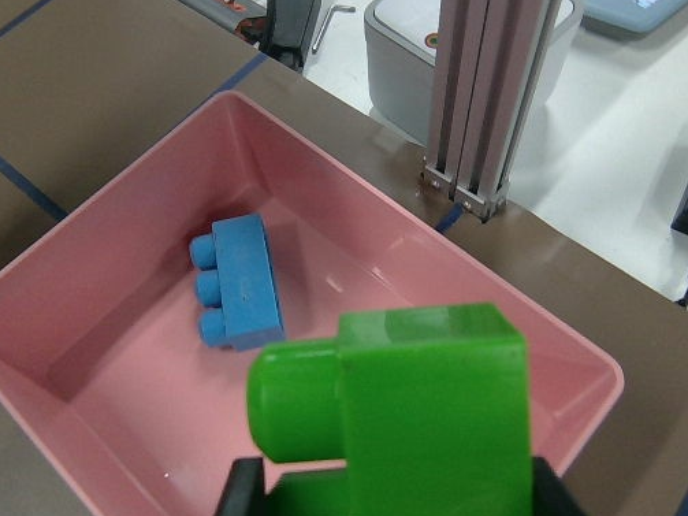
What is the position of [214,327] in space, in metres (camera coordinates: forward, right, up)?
(0.442, -0.090, -0.049)

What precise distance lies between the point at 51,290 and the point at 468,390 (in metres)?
0.367

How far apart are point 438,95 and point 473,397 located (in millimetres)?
331

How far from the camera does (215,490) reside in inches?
16.53

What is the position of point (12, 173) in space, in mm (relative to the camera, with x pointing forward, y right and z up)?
(558, -291, 75)

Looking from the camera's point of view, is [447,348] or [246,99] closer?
[447,348]

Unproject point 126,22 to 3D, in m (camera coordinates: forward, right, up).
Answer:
(0.637, -0.218, 0.236)

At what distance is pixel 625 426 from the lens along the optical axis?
1.399 feet

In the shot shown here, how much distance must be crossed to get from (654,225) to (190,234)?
414 millimetres

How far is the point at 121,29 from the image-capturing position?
0.634 m

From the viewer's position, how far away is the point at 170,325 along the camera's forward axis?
0.477 meters

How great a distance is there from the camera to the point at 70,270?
16.87 inches

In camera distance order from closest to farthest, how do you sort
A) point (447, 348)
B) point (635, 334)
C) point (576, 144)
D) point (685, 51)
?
1. point (447, 348)
2. point (635, 334)
3. point (576, 144)
4. point (685, 51)

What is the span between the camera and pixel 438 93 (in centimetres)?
43.0

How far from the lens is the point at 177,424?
44.2 cm

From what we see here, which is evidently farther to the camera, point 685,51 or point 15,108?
point 685,51

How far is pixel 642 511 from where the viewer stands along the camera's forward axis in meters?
0.401

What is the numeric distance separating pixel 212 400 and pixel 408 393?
339 millimetres

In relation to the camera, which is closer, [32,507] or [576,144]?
[32,507]

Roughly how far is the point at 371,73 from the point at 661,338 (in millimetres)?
350

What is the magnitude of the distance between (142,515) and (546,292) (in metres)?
0.314

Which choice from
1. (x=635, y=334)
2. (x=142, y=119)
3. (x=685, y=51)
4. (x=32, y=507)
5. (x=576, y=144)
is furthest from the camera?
(x=685, y=51)

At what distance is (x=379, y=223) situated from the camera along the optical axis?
42.2 cm
